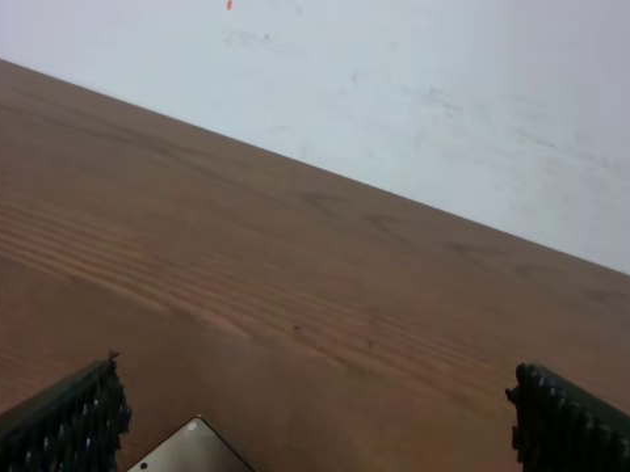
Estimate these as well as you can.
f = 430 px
> In gripper coordinates, how is the phone offset from the fingertips?
0.075 m to the left, 0.138 m down, 0.087 m forward
